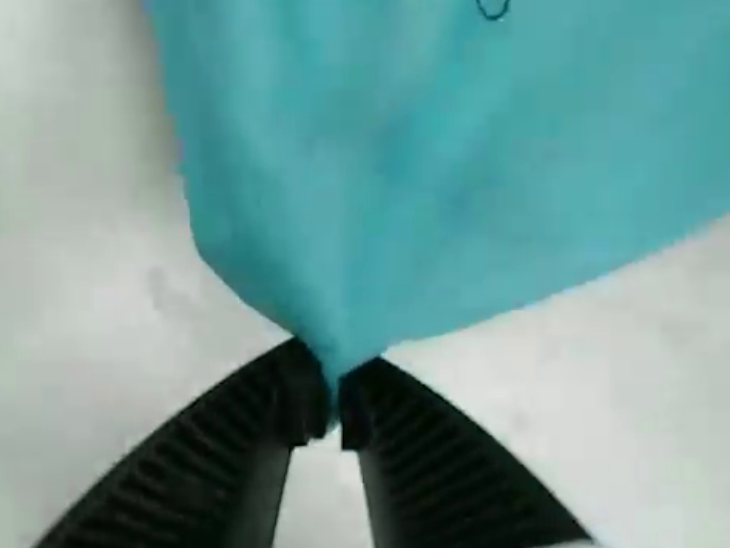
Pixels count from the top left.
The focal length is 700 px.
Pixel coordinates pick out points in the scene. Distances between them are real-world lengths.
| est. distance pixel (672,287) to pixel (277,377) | 13 centimetres |
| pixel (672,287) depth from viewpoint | 20 centimetres |
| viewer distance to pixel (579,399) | 22 centimetres |
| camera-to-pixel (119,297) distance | 21 centimetres |
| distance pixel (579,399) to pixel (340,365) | 11 centimetres |
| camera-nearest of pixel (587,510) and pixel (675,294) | pixel (675,294) |
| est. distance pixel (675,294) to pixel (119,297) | 16 centimetres |
